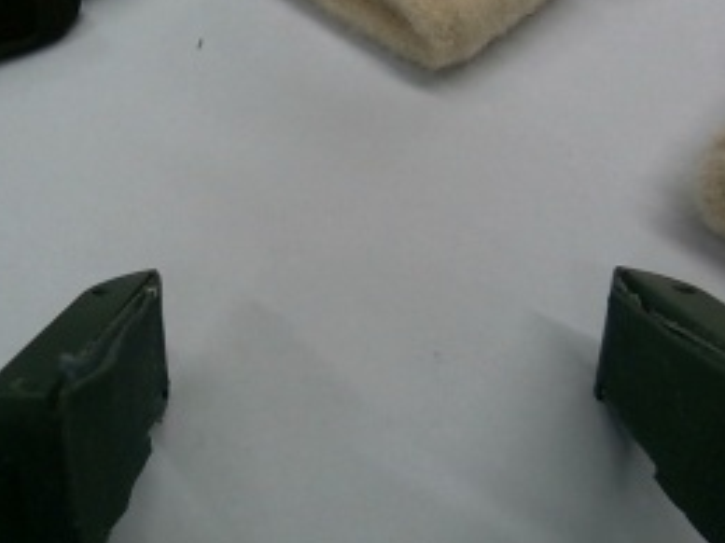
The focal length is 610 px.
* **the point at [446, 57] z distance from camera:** 13.5 centimetres.
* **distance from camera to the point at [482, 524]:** 9.4 centimetres.
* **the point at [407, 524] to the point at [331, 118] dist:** 8.5 centimetres.
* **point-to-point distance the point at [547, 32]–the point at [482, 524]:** 11.6 centimetres.
